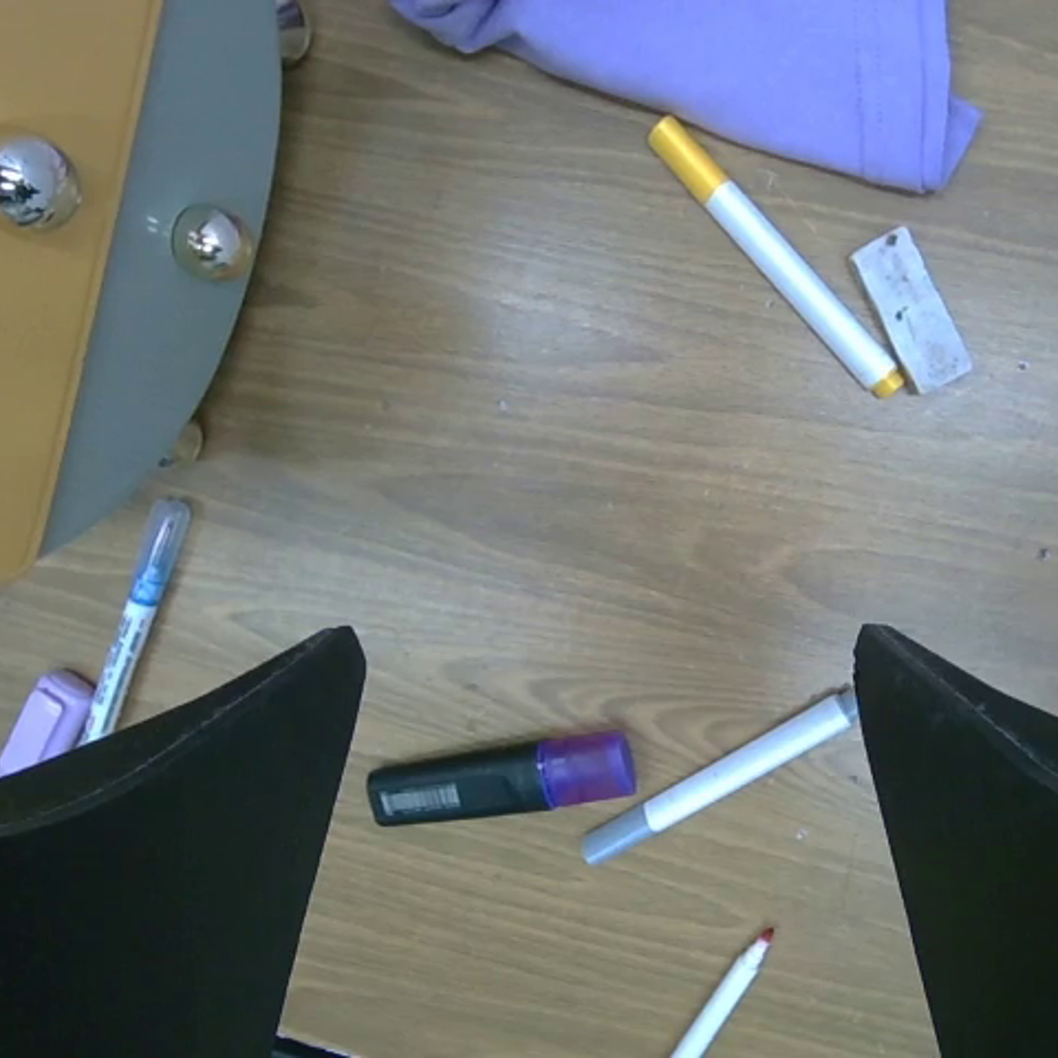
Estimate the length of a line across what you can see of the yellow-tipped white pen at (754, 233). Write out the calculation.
True size ≈ 12.3 cm
Edges: (657, 124), (894, 391)
Size in pixels = √((894 - 657)² + (391 - 124)²) = 357 px
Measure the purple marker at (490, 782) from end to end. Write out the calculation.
True size ≈ 10.6 cm
Edges: (371, 800), (633, 762)
Size in pixels = √((633 - 371)² + (800 - 762)²) = 265 px
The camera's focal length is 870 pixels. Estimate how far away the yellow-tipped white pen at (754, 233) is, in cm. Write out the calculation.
Distance from the camera = focal length · true size / size in pixels = 870 · 12.3 / 357 = 30.0 cm
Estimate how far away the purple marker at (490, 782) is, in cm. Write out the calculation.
Distance from the camera = focal length · true size / size in pixels = 870 · 10.6 / 265 = 34.8 cm
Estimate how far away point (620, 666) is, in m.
0.34
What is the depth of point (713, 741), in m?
0.34
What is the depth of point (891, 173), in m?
0.29
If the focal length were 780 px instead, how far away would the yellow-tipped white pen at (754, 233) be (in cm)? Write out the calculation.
Distance from the camera = focal length · true size / size in pixels = 780 · 12.3 / 357 = 26.9 cm
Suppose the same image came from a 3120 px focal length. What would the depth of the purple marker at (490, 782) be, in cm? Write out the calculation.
Distance from the camera = focal length · true size / size in pixels = 3120 · 10.6 / 265 = 124.8 cm
